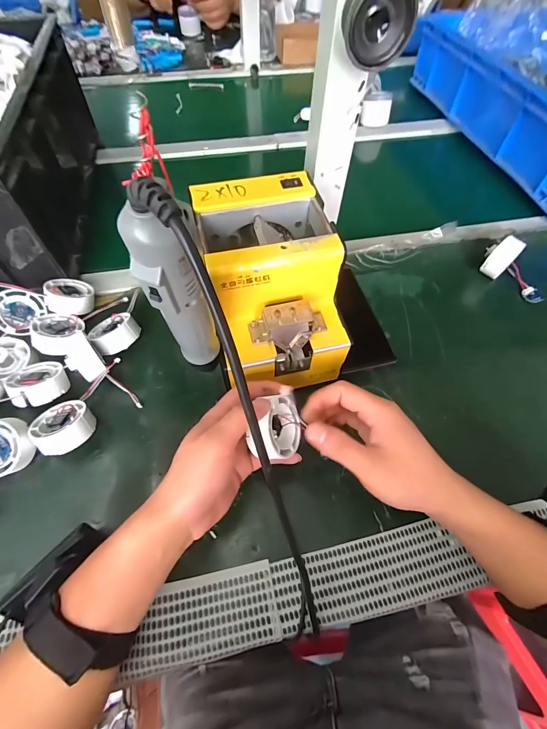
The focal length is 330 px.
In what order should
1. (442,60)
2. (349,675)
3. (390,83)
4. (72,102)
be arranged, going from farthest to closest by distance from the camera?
(390,83), (442,60), (72,102), (349,675)

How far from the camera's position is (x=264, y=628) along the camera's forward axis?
0.270 m

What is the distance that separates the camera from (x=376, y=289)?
46.0cm

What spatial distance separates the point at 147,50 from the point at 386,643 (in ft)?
4.406

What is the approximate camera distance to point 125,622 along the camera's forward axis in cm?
22.9

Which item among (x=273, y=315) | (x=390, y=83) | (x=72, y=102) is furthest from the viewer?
(x=390, y=83)

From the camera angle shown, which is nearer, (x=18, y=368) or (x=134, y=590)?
(x=134, y=590)

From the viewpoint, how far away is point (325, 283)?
0.319 metres

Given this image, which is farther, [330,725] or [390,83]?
[390,83]

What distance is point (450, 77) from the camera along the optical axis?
68.9cm

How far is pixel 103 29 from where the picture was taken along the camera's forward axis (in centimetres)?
91.9

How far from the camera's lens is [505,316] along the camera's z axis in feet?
1.459

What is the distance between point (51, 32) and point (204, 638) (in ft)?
2.675

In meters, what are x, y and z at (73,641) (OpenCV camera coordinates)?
(-0.125, 0.173, 0.208)

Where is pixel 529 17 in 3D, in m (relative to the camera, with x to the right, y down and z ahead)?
(0.519, -0.704, 0.674)

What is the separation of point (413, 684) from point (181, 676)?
0.942ft

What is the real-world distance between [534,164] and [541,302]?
0.269 meters

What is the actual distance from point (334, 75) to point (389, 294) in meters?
0.252

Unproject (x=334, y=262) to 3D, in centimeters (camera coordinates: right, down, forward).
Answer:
(5.5, -9.2, 29.9)

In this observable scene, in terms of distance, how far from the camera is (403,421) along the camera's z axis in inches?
10.49

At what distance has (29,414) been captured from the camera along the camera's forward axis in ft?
1.152

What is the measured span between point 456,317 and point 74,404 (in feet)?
1.566

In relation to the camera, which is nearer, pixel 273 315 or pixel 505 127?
pixel 273 315
